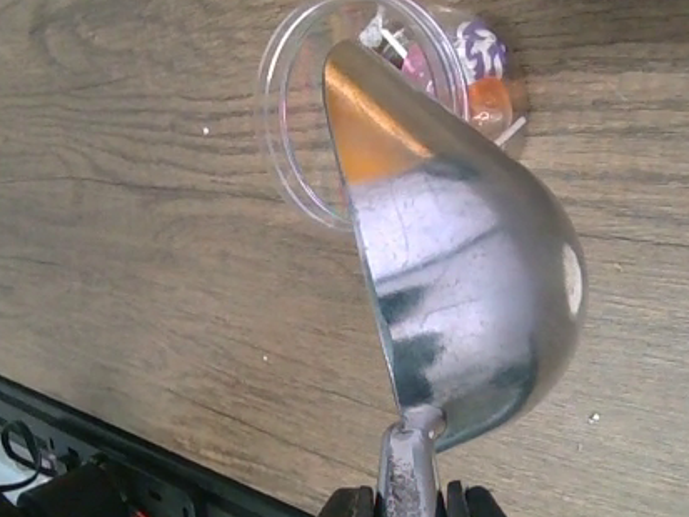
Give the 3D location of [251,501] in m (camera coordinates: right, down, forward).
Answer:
(-0.058, 0.152, 0.405)

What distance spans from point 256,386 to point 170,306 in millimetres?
83

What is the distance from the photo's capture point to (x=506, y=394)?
10.4 cm

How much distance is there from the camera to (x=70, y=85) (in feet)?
1.464

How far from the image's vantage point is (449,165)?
0.105 meters

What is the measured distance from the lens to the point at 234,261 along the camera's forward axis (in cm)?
37.2

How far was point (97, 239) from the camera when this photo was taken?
0.463m

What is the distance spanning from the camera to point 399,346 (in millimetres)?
100

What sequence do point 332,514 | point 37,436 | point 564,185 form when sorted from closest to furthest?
point 332,514, point 564,185, point 37,436

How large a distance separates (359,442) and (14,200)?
0.359 m

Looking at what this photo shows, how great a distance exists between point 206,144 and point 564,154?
0.676ft

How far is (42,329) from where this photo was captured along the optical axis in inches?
21.51

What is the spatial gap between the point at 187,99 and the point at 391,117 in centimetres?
28.6

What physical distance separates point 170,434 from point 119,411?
63 millimetres

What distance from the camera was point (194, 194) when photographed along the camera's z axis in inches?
15.11

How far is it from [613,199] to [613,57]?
0.049 m

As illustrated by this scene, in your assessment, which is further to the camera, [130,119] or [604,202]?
[130,119]

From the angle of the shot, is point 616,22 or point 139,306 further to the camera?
point 139,306

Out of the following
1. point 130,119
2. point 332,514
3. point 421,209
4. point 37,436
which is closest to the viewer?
point 332,514

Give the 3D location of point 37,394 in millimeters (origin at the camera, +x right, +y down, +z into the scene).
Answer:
(-266, 119, 581)

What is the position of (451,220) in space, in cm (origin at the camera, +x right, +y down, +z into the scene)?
(1.7, -0.6, 10.1)

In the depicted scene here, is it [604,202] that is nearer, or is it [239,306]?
[604,202]

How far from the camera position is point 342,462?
1.136 feet
